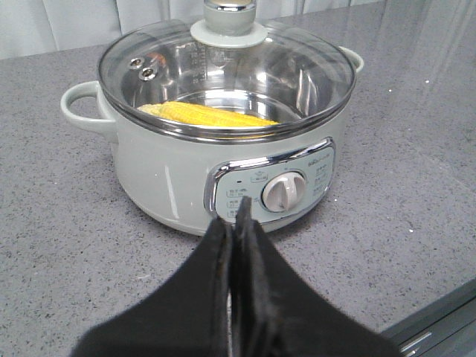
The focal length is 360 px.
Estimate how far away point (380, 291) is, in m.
0.32
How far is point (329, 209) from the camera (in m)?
0.39
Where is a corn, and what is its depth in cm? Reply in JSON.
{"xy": [189, 113], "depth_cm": 35.9}
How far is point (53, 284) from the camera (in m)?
0.32
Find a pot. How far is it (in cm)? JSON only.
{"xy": [189, 174], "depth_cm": 28.7}
